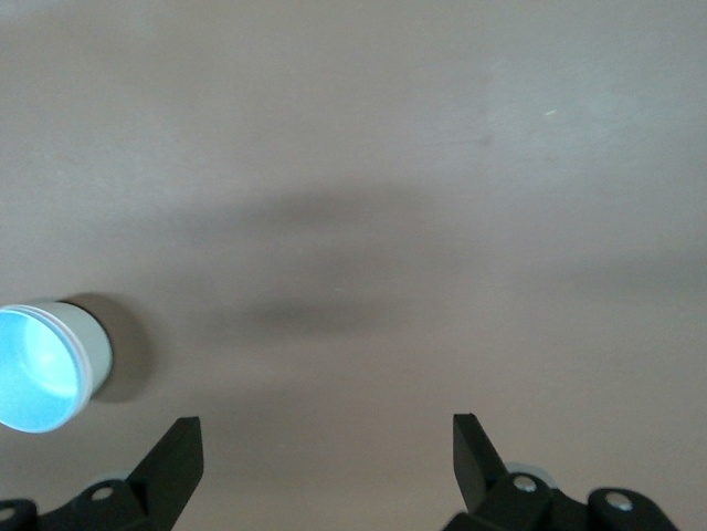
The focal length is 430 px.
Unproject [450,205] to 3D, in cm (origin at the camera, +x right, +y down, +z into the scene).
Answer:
(7.8, -5.2, 35.6)

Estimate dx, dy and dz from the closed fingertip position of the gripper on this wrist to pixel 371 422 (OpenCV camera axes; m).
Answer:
(0.026, 0.090, 0.249)

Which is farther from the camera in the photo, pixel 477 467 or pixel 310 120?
pixel 310 120

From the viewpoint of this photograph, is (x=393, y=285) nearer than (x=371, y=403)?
Yes

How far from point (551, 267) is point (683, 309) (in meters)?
0.111

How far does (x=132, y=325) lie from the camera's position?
16.80 inches

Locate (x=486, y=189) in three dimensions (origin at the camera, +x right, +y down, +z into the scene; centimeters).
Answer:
(10.7, -6.3, 34.9)

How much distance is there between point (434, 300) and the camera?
1.237 ft

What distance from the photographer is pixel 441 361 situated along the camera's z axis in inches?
15.31

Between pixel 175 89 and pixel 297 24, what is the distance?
12.0cm

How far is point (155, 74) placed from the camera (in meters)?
0.367

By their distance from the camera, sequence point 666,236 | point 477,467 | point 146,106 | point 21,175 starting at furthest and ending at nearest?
point 21,175 > point 146,106 > point 666,236 > point 477,467

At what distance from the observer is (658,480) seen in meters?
0.385

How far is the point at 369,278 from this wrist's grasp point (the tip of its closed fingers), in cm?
22.4

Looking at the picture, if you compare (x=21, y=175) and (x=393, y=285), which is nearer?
(x=393, y=285)

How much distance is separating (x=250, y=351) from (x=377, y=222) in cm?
17.6

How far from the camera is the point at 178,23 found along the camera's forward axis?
0.354m

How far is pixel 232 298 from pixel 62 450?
0.943 ft

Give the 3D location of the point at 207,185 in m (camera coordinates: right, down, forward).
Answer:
(-0.134, -0.073, 0.383)

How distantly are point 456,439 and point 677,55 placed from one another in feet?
1.101

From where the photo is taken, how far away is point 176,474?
12.8 centimetres

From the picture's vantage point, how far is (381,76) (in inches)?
13.44

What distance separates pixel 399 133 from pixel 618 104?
0.546ft

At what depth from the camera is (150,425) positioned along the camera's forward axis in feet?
1.484

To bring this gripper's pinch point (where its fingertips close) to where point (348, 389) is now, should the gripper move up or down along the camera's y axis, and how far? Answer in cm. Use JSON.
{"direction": "down", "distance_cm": 5.8}

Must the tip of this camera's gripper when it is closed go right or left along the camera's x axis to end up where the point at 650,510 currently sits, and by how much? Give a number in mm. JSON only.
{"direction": "right", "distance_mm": 74}

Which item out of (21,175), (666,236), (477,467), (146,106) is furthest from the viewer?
(21,175)
